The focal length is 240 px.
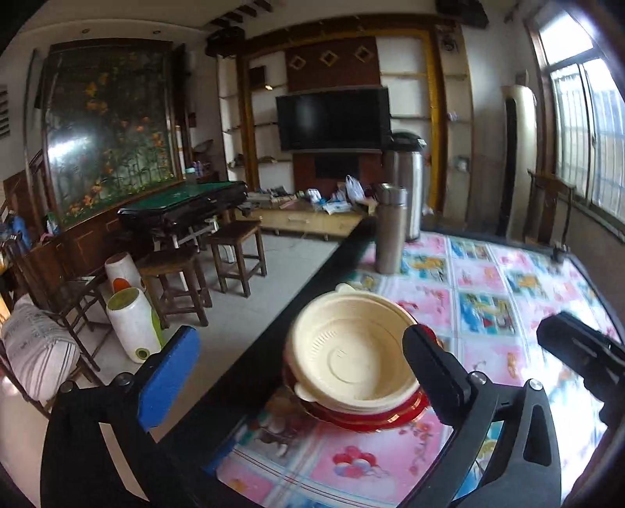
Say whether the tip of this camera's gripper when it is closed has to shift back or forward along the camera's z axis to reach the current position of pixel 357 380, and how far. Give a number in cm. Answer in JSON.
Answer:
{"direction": "forward", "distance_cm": 10.6}

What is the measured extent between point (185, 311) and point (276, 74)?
2712 mm

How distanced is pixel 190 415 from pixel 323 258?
76.30 inches

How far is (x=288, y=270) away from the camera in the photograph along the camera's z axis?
1.998m

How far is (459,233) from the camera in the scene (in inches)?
26.73

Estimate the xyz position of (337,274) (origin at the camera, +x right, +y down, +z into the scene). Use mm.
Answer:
(82, 39, 522)

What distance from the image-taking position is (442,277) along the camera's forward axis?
0.471 m

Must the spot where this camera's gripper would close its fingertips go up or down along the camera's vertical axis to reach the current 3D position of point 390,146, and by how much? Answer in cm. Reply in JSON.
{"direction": "up", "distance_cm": 32.9}

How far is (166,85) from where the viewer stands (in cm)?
230.3

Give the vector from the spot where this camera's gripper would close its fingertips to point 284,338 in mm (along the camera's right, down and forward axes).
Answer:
(-24, 94, 231)

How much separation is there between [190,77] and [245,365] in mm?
4089

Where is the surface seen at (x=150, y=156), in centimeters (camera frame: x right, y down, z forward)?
(-191.9, -127.6, 247.7)

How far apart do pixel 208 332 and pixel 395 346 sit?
1385 millimetres

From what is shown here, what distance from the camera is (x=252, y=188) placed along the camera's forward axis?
307.4 centimetres

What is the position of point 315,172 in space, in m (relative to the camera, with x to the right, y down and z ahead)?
(0.178, -0.970, 2.696)

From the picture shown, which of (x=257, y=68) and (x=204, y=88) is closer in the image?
(x=257, y=68)

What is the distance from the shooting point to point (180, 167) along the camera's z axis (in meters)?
2.946

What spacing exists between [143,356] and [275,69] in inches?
122.63

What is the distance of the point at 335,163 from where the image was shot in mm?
2530

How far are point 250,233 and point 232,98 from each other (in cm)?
214.6

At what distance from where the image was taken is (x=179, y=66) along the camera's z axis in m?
2.380

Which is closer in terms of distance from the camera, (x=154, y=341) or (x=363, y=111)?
(x=154, y=341)

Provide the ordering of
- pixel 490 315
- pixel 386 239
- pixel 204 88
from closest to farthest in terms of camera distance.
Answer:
pixel 490 315
pixel 386 239
pixel 204 88

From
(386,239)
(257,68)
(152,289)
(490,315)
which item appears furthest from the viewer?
(257,68)

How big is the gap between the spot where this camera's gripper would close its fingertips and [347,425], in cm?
14.5

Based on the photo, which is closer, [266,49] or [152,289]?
[152,289]

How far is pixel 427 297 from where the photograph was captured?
0.419m
